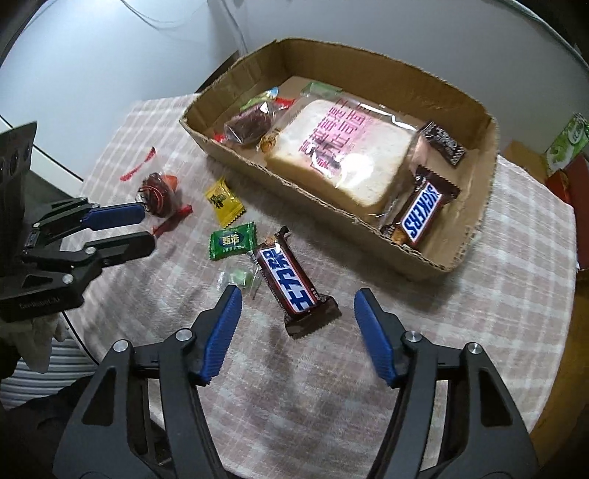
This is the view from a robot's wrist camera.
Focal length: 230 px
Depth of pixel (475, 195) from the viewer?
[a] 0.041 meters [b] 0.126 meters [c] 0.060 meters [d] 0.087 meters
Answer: [b] 0.126 meters
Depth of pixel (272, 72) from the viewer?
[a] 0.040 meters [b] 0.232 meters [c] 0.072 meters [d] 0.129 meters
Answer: [b] 0.232 meters
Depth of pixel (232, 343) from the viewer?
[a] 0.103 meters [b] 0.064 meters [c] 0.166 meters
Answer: [c] 0.166 meters
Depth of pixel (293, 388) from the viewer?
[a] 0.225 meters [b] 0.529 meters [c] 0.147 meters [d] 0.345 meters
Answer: [c] 0.147 meters
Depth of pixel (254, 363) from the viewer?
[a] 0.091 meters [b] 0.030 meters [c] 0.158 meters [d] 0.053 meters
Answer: [c] 0.158 meters
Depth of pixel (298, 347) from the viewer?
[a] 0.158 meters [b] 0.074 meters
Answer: [a] 0.158 meters
